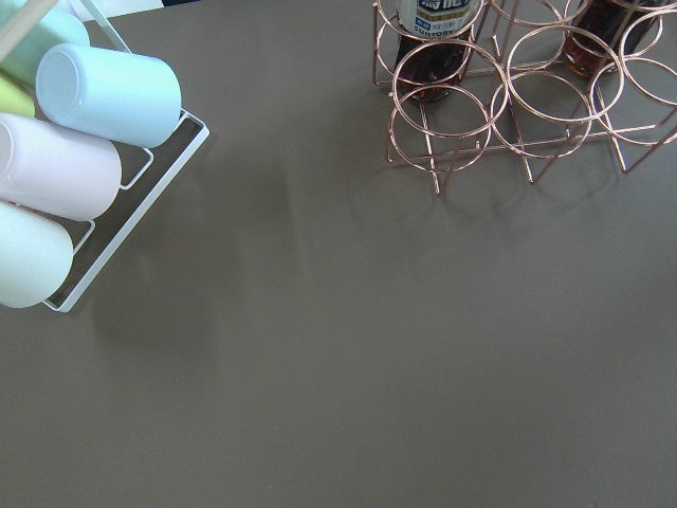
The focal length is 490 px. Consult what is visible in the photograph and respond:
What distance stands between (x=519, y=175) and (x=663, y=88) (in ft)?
0.575

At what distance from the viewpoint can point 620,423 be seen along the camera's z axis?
412mm

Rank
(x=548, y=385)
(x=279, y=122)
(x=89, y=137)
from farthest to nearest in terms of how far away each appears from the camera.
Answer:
(x=279, y=122)
(x=548, y=385)
(x=89, y=137)

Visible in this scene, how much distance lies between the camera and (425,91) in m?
0.476

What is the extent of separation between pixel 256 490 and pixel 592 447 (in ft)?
0.933

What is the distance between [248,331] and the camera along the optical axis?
1.482 ft

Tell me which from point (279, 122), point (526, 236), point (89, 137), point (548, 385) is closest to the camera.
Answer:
point (89, 137)

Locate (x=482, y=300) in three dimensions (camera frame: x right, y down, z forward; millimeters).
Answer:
(130, 39, 446)

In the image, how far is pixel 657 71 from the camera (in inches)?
19.46

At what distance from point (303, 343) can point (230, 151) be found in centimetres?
20.8

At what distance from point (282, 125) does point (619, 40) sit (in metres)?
0.306

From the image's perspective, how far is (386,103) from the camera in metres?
0.503

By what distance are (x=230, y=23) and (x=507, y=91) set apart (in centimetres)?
32.5

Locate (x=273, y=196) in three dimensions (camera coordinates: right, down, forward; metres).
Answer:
(-0.065, -0.060, 0.485)

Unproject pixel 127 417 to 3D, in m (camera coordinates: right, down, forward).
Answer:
(-0.189, 0.143, 0.438)

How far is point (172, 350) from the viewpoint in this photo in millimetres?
451

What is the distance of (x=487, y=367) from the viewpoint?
0.431 meters

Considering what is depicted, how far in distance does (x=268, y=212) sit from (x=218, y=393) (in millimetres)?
175

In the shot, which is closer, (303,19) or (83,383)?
(83,383)

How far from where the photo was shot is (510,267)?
1.484 feet

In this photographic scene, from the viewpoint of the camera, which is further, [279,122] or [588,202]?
[279,122]

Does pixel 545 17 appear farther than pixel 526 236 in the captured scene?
Yes

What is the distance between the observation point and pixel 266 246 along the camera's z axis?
1.548 ft
